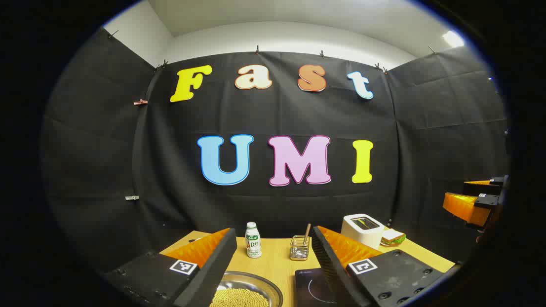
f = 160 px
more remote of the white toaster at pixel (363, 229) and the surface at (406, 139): the surface at (406, 139)
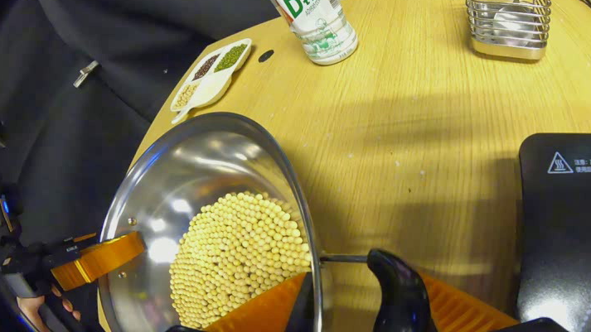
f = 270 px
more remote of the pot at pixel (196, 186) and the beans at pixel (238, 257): the pot
